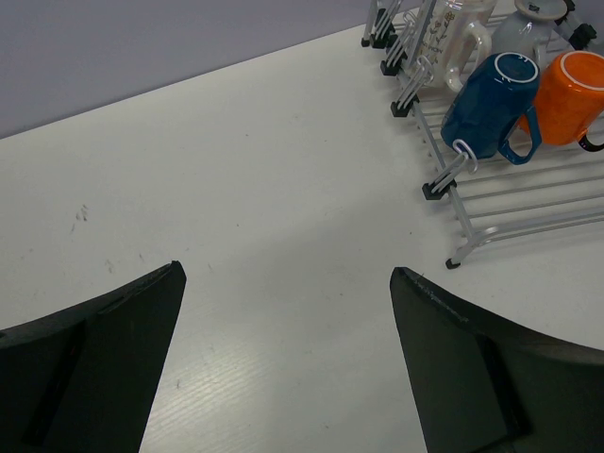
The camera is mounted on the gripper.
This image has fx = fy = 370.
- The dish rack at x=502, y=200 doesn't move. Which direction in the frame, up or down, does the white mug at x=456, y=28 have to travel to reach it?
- down
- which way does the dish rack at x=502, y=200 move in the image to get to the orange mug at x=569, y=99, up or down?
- up
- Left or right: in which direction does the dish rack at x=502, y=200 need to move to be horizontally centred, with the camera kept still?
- left
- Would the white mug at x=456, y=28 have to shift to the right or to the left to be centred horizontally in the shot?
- left
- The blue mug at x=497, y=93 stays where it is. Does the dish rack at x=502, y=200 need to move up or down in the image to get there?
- up
